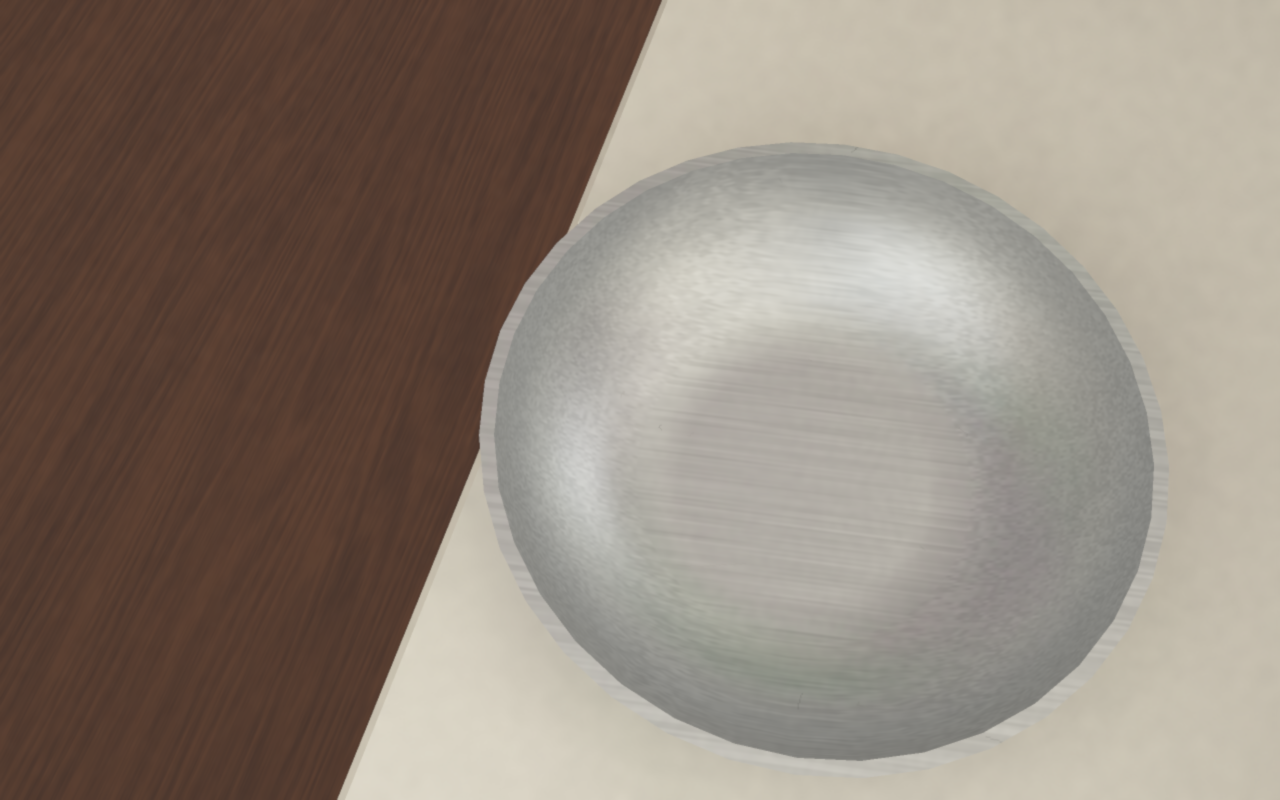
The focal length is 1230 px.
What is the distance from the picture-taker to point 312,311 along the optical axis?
3.480ft

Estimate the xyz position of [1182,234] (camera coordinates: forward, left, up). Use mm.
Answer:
(311, -137, 42)

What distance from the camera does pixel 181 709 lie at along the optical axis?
91.9cm

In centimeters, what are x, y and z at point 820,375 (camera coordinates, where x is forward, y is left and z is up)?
(28.9, -4.2, 0.6)

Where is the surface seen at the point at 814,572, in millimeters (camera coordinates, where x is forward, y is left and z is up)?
(269, -38, -38)

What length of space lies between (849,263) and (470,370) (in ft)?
2.531

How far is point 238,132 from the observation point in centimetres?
113.8

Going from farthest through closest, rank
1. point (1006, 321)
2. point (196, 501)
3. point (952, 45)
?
point (196, 501)
point (952, 45)
point (1006, 321)

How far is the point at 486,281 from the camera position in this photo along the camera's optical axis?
3.526ft

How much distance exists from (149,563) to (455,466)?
0.248 meters

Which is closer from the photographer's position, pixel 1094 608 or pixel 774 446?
pixel 1094 608

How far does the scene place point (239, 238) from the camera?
109.0 centimetres

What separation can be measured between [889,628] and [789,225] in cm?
9.5

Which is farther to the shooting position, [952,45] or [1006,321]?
[952,45]

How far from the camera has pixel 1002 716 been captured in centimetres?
22.9

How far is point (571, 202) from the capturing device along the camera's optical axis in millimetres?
1110

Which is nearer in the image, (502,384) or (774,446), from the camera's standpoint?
(502,384)

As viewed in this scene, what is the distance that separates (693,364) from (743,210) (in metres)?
0.038

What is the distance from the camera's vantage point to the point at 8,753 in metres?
0.904

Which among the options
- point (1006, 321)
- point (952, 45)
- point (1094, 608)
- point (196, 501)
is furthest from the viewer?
point (196, 501)

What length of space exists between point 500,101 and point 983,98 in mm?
880

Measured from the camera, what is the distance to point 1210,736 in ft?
0.850

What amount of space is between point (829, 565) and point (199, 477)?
828mm
